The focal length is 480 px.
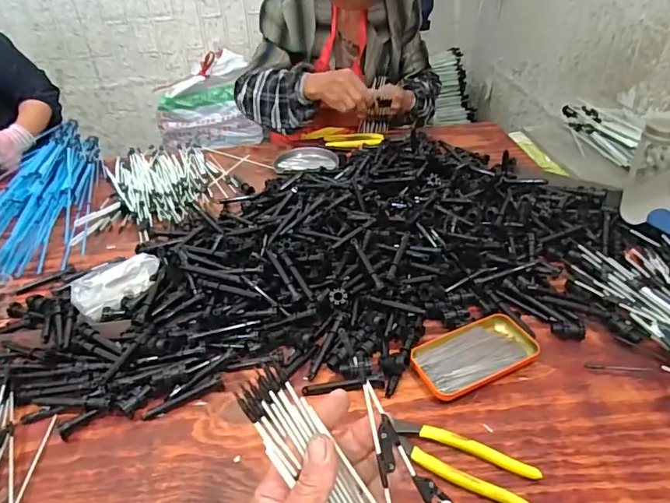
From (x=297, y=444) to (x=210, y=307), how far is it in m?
0.344

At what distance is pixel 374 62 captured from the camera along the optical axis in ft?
4.004

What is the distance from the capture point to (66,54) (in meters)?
1.573

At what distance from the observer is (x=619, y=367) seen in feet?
1.860

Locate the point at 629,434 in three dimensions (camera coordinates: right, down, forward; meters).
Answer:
(0.310, 0.193, 0.505)

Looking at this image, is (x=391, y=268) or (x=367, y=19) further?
(x=367, y=19)

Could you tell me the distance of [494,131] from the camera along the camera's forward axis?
1099mm

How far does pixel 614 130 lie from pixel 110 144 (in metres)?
1.602

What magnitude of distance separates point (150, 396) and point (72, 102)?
4.812ft

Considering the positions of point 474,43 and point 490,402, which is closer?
point 490,402

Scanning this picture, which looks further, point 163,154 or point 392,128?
point 392,128

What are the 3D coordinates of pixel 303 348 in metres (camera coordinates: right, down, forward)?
(-0.040, 0.122, 0.606)

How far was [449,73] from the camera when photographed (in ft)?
5.551

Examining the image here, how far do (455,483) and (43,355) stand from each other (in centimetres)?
50.2

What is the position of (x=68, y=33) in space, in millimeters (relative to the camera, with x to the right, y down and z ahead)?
(-858, -703, 1547)

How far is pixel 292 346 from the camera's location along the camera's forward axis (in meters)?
0.607

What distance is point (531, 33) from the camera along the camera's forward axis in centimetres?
133.1

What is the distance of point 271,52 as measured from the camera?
1144 mm

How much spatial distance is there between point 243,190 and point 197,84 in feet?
2.163

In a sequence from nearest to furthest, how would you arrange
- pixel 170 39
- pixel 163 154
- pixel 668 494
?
pixel 668 494, pixel 163 154, pixel 170 39

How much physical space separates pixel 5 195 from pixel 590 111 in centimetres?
117.6

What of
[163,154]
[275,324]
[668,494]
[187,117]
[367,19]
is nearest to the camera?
[668,494]

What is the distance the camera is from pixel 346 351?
0.581 meters
